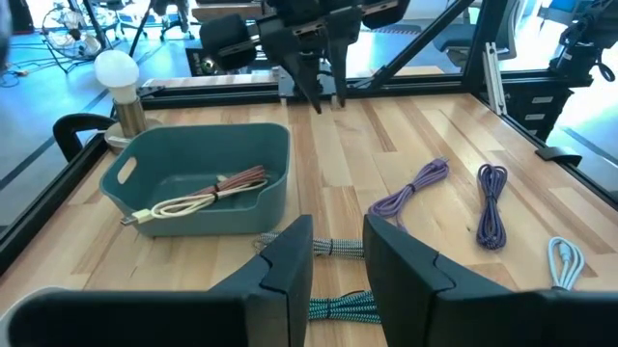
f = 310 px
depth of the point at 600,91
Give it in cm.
279.6 cm.
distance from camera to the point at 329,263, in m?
It's roughly 0.342 m from the lens.
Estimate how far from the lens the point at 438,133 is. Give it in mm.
The depth is 560 mm.
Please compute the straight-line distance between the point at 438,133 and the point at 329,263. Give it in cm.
Roughly 34.8 cm in a straight line.
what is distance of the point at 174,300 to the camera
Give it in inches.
It's about 1.4 in away.
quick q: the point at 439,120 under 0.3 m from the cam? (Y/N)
N
